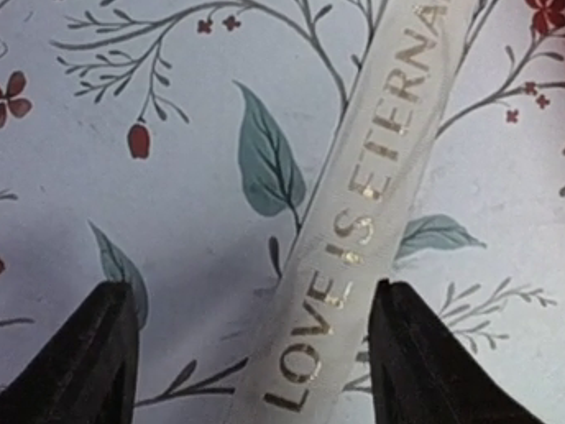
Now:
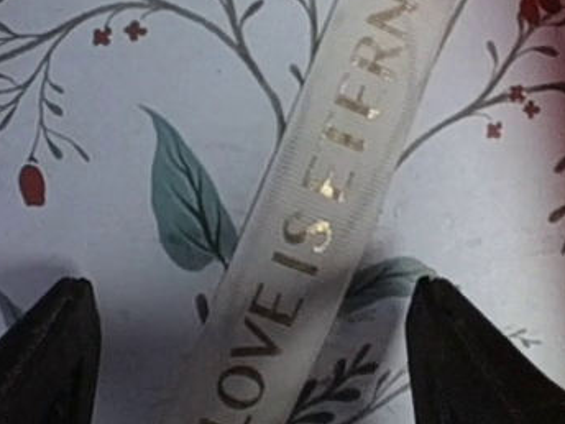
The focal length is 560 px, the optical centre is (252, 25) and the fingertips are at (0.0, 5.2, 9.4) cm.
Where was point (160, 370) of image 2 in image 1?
[234, 304]
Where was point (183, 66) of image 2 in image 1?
[268, 51]
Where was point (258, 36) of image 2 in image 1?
[327, 32]
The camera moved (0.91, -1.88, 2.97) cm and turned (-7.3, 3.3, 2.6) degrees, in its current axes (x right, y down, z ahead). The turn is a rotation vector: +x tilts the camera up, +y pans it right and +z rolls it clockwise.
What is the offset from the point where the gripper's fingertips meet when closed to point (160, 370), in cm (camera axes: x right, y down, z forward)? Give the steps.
Match in image 1: (234, 304)
Lens distortion: too large to triangulate
Estimated depth ≈ 9.4 cm
Right of the camera ≈ -1.8 cm
Down from the camera ≈ 6.7 cm
Offset = (right, down, depth) - fingertips = (-1.8, 6.7, 9.4) - (0.0, 5.2, 9.4) = (-1.8, 1.5, 0.0) cm
Between the fingers? maybe
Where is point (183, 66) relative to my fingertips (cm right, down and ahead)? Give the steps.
Match in image 1: (268, 51)
Lens distortion: small
Corrected for the turn = (268, 51) rotated by (7.3, -3.3, -2.6) degrees = (235, -20)
Parallax in y = -20 - 66 = -86 px
Pixels from centre = -20 - 25 = -45 px
Depth = (focal length * move down - pixels from centre * move ahead) / parallax = (560 * (-1.88) - (-45) * 2.97) / (-86) = (-1052.8 - (-133.65)) / (-86) = -919.15 / (-86) = 10.7 cm
Right of the camera = (x - centre x) * depth / focal length = (183 - 252) * 10.7 / 560 = -1.3 cm
Down from the camera = (y - centre y) * depth / focal length = (66 - 25) * 10.7 / 560 = 0.8 cm
Offset = (right, down, depth) - fingertips = (-1.3, 0.8, 10.7) - (0.0, 5.2, 9.4) = (-1.3, -4.4, 1.3) cm
Between the fingers? no
